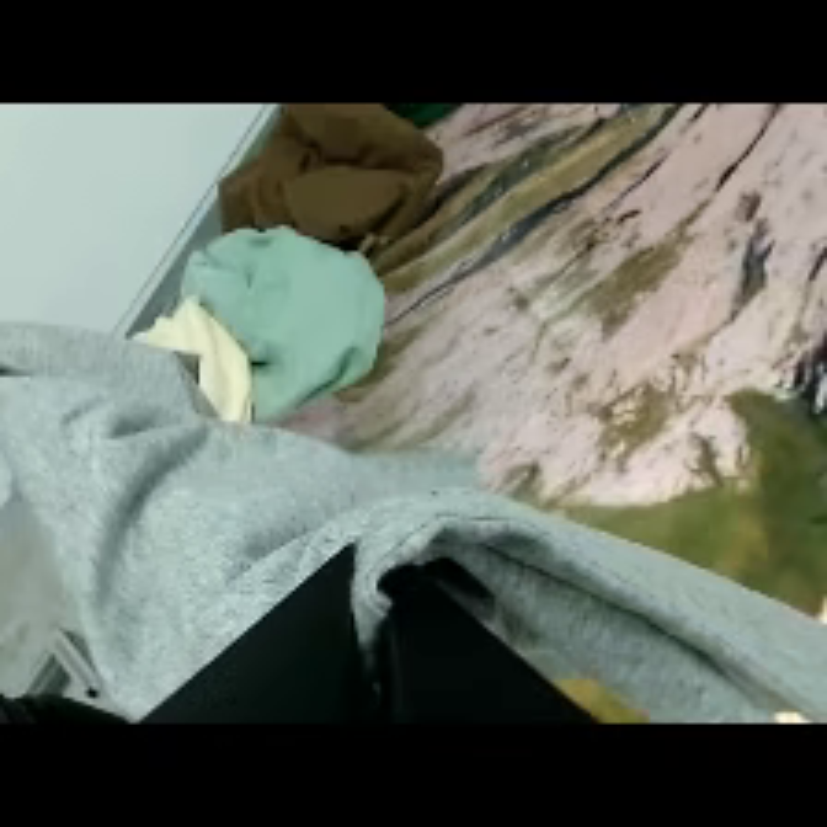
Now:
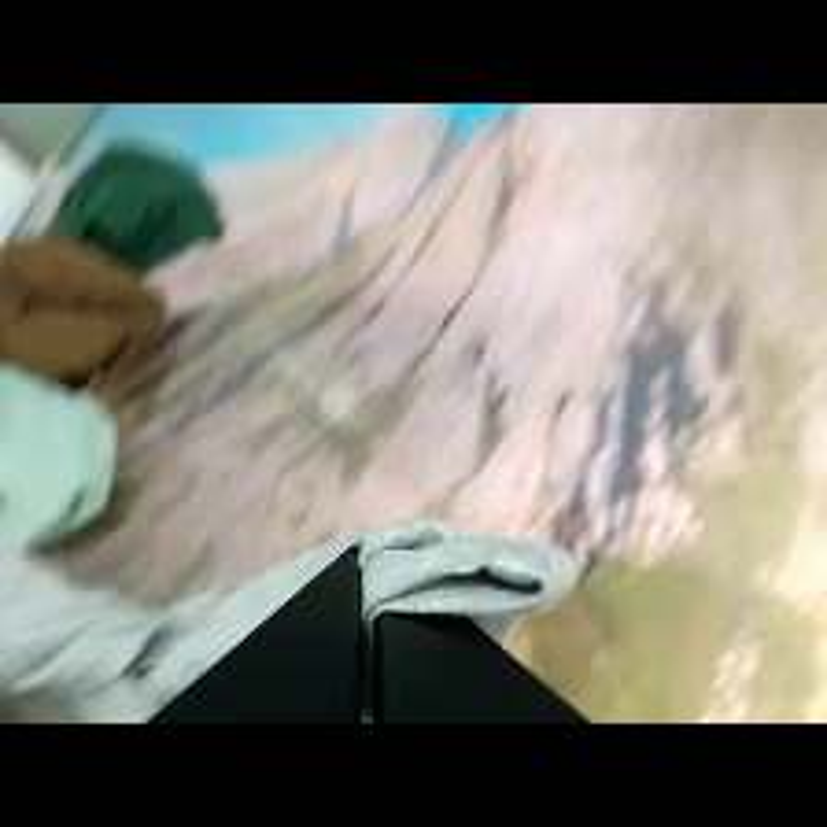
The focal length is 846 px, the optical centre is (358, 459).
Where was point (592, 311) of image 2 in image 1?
out of view
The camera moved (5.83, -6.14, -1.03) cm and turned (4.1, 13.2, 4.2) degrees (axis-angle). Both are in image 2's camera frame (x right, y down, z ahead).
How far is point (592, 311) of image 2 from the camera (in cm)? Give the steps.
Match in image 1: out of view, so can't triangulate
Depth by eye ≈ 62.5 cm
